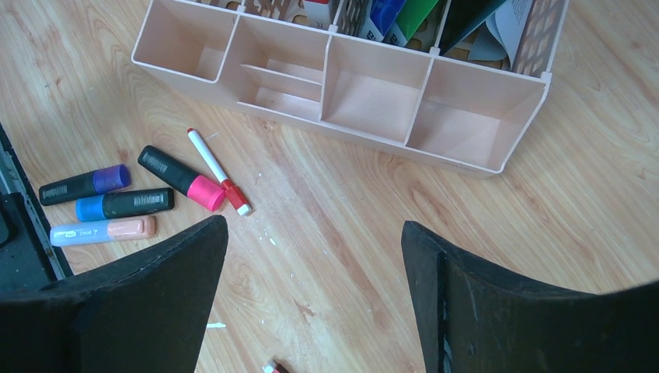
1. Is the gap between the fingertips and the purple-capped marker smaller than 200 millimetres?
no
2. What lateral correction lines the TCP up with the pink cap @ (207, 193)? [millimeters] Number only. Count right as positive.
-114
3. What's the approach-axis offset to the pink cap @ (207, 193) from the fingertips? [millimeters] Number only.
126
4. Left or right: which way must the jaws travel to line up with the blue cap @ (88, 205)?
left
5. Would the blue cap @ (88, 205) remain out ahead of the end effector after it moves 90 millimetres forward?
yes
